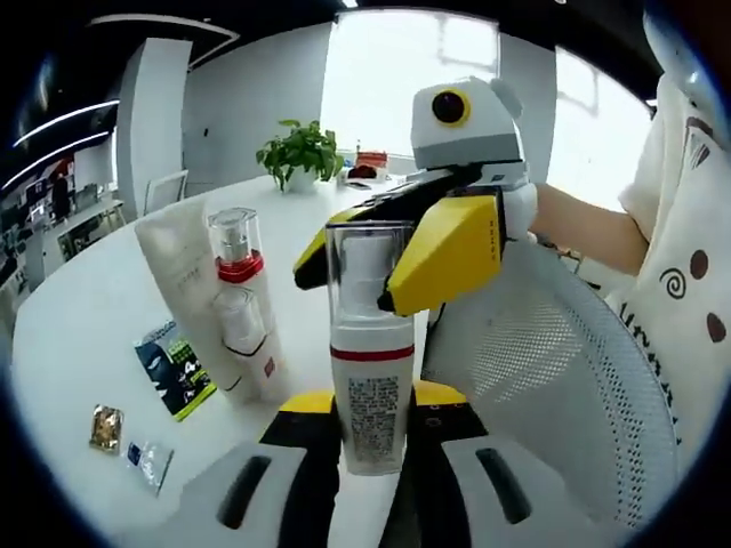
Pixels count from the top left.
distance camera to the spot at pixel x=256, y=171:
248.4 centimetres.
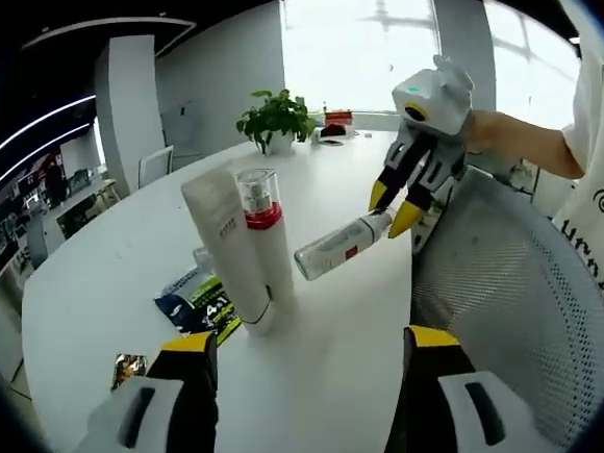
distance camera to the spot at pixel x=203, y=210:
14.1 centimetres.
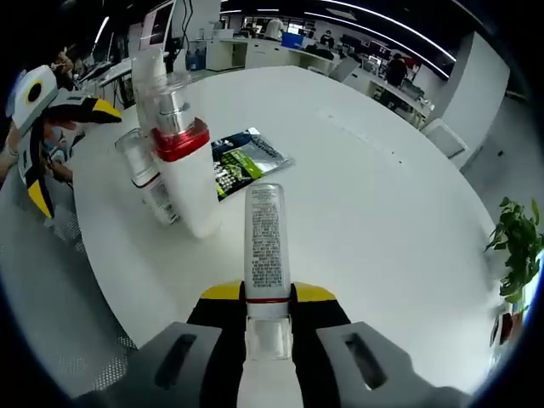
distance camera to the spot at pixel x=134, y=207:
20.0 centimetres.
